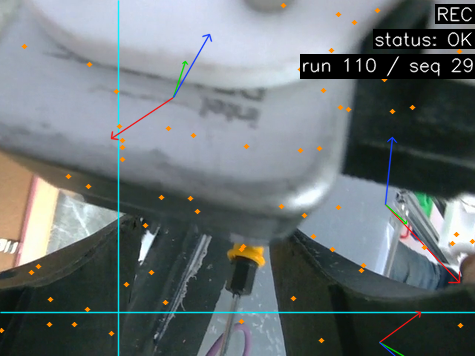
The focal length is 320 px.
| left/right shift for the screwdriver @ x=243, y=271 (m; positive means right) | +0.018 |
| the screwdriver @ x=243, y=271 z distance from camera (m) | 0.156 |
